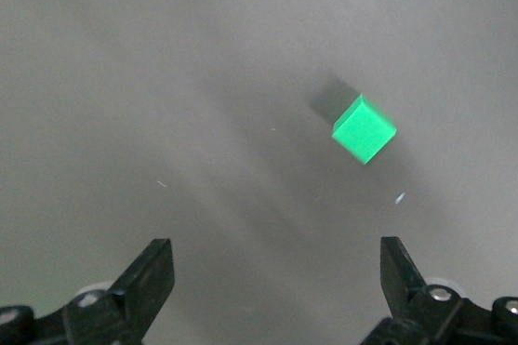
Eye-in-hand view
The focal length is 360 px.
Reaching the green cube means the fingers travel 2.3 inches to the right, 1.9 inches up and 4.5 inches forward.
